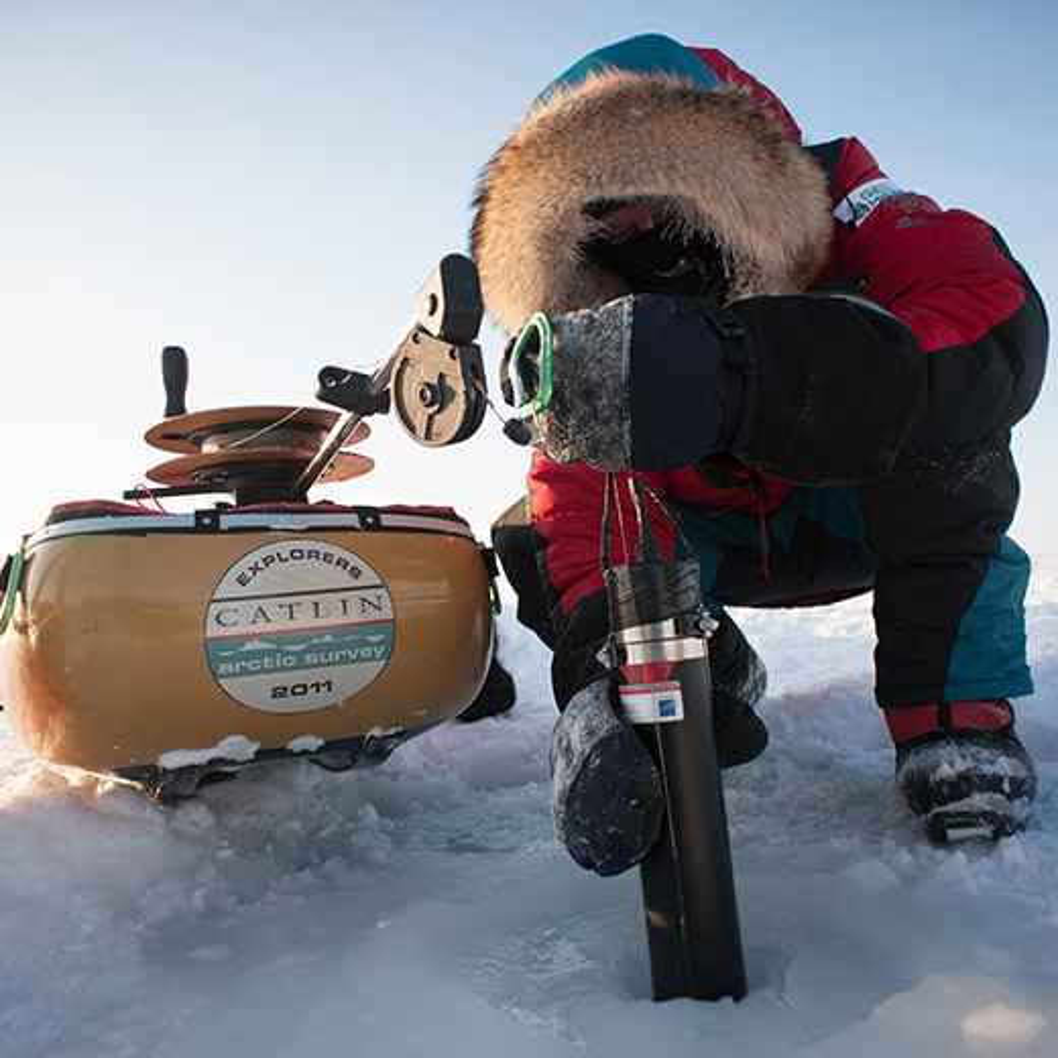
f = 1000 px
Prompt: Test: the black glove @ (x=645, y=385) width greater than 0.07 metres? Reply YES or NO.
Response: YES

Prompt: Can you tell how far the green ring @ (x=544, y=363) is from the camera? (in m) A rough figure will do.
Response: Approx. 0.94 metres

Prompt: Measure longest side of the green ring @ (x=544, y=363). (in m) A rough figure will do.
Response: Approx. 0.10 metres

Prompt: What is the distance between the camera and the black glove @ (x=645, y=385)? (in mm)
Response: Approx. 942 millimetres

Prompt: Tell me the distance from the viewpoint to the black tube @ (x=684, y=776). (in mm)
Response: Approx. 931 millimetres

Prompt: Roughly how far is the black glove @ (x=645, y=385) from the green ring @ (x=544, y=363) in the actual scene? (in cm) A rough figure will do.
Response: Approx. 10 centimetres

